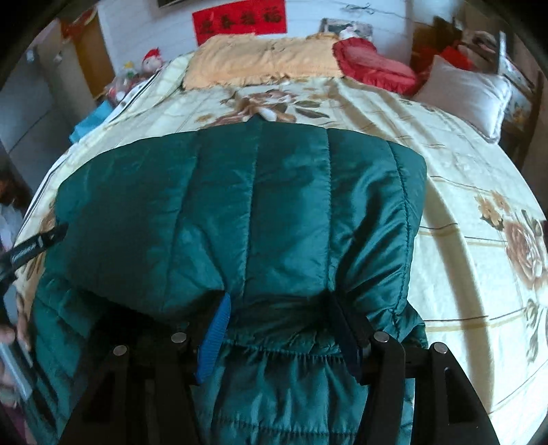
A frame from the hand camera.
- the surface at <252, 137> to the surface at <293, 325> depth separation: 3 cm
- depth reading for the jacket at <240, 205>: 13 cm
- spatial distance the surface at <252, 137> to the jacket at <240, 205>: 6 cm
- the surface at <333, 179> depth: 13 cm
